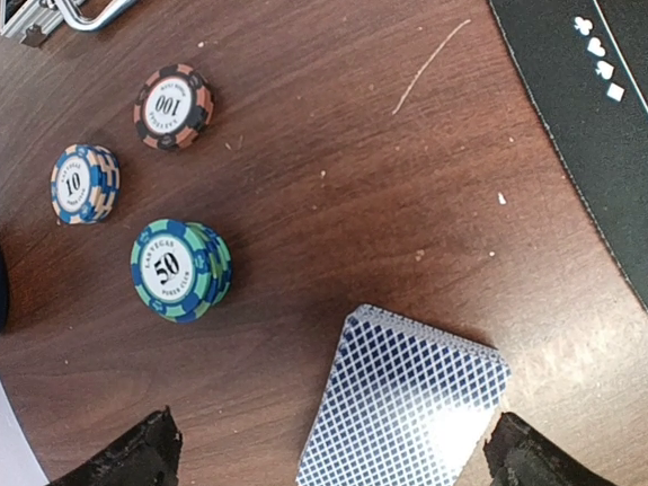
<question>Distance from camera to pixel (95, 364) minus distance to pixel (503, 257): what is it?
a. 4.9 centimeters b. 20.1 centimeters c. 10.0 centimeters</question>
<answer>a</answer>
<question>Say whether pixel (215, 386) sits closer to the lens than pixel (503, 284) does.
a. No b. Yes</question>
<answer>a</answer>
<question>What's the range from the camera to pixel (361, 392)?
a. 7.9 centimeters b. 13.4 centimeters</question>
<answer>b</answer>
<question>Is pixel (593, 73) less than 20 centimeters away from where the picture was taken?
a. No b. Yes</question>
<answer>b</answer>
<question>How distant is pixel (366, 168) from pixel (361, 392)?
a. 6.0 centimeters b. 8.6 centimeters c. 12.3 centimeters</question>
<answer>b</answer>
